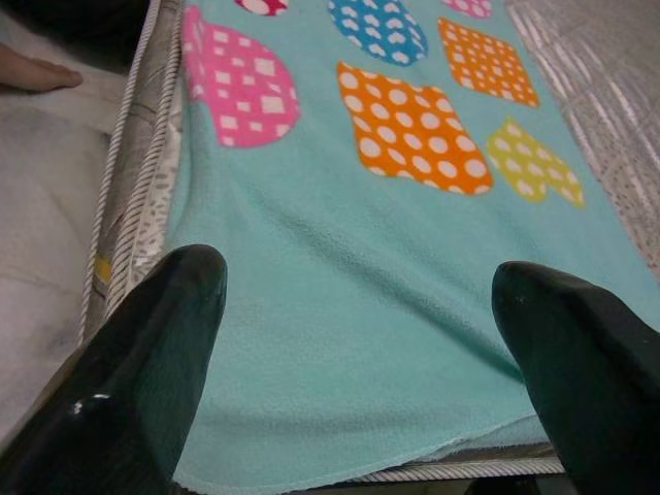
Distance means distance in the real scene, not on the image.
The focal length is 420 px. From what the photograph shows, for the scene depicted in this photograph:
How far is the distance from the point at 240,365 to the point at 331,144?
20.5cm

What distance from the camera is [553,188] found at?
0.463 m

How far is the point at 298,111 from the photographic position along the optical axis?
36.7 cm

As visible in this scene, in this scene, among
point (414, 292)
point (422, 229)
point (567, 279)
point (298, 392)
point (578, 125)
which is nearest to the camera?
point (567, 279)

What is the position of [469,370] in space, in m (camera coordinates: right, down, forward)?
(0.092, 0.086, 0.289)

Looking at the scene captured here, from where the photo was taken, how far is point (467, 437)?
27.3 centimetres

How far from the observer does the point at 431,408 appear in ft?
0.876

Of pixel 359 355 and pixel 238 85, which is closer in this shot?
pixel 359 355

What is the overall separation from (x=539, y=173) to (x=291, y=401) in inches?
14.97

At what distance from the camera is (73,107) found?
2.619 feet

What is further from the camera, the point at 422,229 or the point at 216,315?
the point at 422,229

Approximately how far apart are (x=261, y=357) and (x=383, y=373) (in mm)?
78

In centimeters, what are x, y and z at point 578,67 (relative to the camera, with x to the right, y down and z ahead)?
(40.1, -29.6, 69.5)

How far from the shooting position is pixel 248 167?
315 mm

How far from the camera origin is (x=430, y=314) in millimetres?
303

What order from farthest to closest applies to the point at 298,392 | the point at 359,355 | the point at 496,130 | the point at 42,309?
1. the point at 42,309
2. the point at 496,130
3. the point at 359,355
4. the point at 298,392

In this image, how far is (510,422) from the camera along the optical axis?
0.292m

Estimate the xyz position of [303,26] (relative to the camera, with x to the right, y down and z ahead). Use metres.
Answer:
(-0.034, -0.229, 0.437)

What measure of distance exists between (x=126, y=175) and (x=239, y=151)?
3.25 inches

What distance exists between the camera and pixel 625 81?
74.6 cm

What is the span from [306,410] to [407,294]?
11.1 cm

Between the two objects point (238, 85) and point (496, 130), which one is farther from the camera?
point (496, 130)

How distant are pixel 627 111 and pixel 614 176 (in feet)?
0.691
